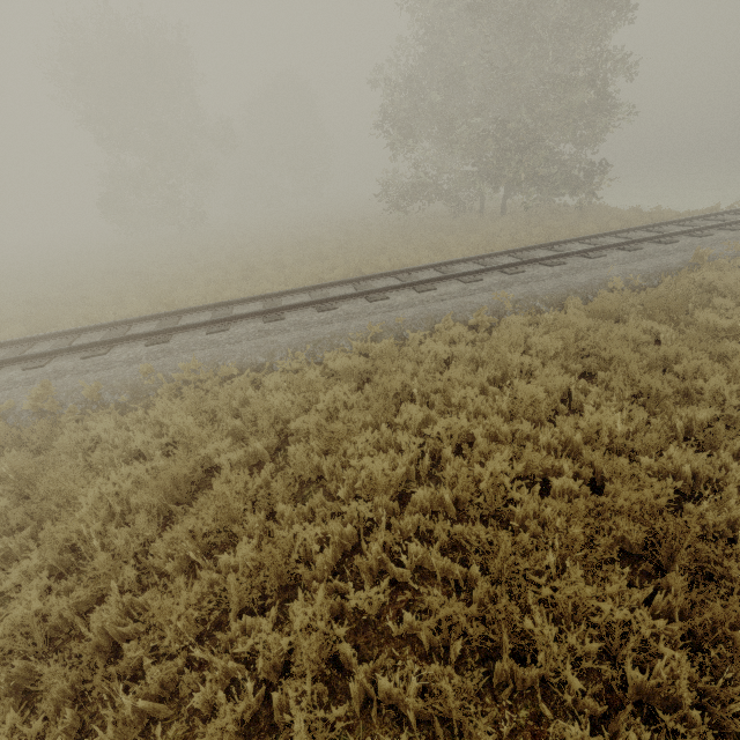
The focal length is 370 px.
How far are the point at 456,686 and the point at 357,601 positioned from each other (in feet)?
3.23

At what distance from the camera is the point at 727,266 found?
9688 millimetres

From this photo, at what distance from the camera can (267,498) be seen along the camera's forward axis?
198 inches

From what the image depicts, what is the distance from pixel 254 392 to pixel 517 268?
8318 mm

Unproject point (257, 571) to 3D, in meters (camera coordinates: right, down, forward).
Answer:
(-1.23, 2.19, 4.02)

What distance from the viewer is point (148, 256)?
24.7 meters

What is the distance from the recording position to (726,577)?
3326mm

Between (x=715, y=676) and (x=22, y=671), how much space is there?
18.6ft

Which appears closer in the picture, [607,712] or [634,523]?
[607,712]

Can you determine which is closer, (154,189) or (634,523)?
(634,523)

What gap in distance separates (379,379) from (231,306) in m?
6.32

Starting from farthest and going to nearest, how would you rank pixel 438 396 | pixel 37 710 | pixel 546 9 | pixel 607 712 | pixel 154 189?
pixel 154 189, pixel 546 9, pixel 438 396, pixel 37 710, pixel 607 712

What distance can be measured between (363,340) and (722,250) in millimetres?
11504

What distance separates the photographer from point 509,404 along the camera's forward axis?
5.81m

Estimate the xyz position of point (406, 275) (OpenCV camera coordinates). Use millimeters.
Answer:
(1144, -2961, 11625)

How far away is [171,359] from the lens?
831 centimetres

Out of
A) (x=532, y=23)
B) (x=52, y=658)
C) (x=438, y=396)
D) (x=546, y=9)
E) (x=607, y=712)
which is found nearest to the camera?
(x=607, y=712)

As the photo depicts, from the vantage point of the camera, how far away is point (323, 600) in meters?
3.32

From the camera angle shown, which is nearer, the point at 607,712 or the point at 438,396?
the point at 607,712

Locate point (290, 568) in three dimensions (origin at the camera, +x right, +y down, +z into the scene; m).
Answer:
(-0.81, 2.02, 3.77)

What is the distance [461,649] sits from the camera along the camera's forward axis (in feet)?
10.6

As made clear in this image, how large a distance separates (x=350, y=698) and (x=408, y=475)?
96.8 inches
